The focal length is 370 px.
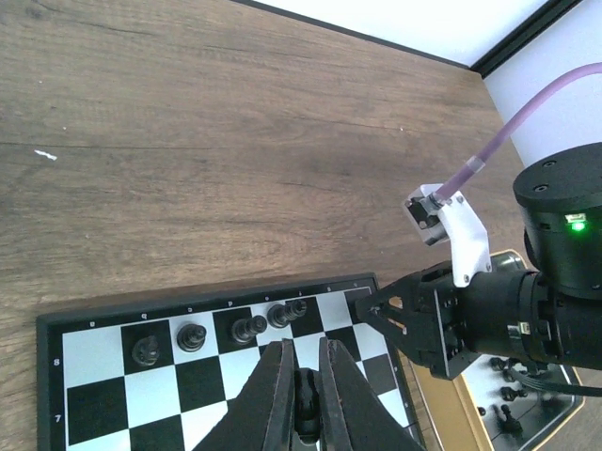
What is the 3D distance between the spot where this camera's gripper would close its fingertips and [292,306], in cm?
20.1

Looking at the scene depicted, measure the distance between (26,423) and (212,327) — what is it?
120mm

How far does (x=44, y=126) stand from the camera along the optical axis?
28.8 centimetres

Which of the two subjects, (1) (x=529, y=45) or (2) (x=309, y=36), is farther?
(1) (x=529, y=45)

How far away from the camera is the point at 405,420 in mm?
327

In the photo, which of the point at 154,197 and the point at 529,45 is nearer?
the point at 154,197

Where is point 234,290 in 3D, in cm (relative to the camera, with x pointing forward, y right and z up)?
(29.8, -5.7, -5.0)

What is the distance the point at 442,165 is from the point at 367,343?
0.32 meters

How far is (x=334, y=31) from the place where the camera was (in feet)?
1.79

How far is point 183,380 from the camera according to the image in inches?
9.93

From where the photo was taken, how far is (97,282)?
0.26 meters

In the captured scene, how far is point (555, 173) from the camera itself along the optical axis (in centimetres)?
18.2

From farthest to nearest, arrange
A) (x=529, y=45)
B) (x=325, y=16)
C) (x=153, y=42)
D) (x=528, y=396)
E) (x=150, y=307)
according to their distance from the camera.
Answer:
(x=529, y=45), (x=325, y=16), (x=528, y=396), (x=153, y=42), (x=150, y=307)

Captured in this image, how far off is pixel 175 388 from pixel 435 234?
0.21 metres

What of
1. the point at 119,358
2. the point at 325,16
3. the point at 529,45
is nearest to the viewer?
the point at 119,358

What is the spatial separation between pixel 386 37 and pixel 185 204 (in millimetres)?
516

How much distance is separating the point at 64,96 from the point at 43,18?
8.4 centimetres

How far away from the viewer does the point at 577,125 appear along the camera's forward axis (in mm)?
651

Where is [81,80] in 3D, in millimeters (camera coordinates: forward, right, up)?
(319, -195, 130)

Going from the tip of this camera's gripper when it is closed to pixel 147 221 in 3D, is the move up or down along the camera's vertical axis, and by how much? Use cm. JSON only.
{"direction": "up", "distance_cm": 4.1}

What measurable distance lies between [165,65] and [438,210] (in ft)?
0.99

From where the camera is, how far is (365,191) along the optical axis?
440mm

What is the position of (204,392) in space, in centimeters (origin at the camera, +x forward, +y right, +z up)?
(25.6, -7.0, -11.4)

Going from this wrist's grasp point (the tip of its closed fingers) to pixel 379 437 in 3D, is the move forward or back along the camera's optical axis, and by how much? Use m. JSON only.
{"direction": "back", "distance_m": 0.043}

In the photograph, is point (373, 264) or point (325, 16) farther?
point (325, 16)

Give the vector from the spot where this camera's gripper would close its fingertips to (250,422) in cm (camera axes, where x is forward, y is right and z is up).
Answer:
(-3.9, -0.9, 0.5)

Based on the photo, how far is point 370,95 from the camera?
52.3cm
